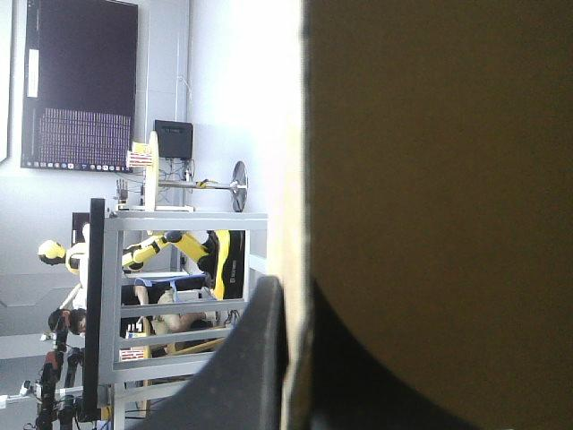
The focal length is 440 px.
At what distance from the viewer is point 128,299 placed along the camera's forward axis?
4.55 meters

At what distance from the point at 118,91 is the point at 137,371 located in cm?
470.2

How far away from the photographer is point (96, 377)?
64.86 inches

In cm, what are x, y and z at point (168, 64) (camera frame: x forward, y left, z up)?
(588.1, 151.1, 169.3)

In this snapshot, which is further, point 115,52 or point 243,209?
point 115,52

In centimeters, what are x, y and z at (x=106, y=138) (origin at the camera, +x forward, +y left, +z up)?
(566.6, 224.0, 69.4)

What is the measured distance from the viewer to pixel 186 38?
19.617ft

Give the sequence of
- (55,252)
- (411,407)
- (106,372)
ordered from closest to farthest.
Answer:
1. (411,407)
2. (106,372)
3. (55,252)

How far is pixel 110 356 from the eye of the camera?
1696mm

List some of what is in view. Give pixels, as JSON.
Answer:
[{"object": "box", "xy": [430, 178]}]

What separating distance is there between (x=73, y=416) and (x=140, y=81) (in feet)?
15.43

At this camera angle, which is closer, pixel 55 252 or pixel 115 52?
pixel 55 252

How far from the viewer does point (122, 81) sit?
5.72m

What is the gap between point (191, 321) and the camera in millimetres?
4385

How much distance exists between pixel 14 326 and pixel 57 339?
3623mm

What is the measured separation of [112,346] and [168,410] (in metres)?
1.84

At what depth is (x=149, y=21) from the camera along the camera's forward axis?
5809mm

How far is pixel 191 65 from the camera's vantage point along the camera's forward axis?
591.2cm
